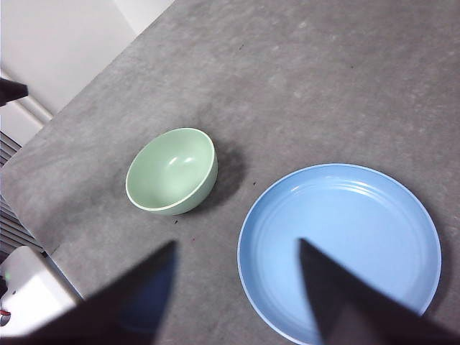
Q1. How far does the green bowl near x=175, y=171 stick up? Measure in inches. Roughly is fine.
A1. 2 inches.

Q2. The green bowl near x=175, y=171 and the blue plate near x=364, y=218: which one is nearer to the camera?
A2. The blue plate.

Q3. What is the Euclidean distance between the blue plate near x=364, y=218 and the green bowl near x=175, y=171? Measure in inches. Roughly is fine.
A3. 11 inches.

